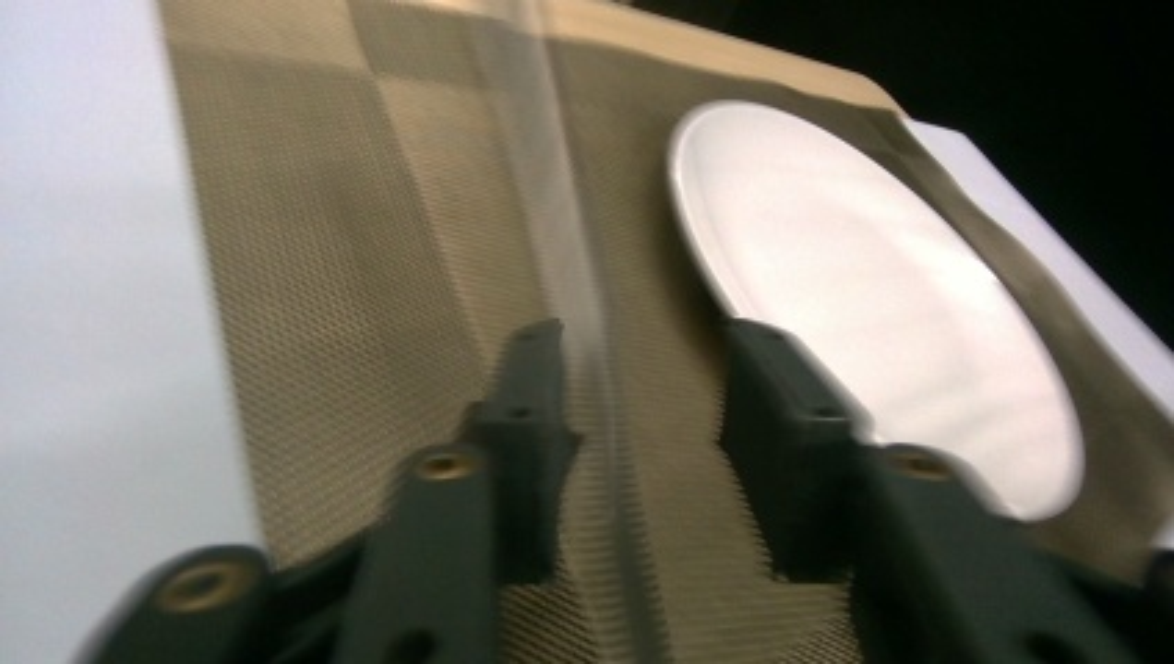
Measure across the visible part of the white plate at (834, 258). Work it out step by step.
Physical size: about 19.9 cm
Edge pixels: (679, 130), (1081, 478)
Size in pixels = sqrt((1081 - 679)^2 + (478 - 130)^2) = 532 px
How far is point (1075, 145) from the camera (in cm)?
54.4
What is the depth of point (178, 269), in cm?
12.9
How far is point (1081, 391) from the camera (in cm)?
31.7
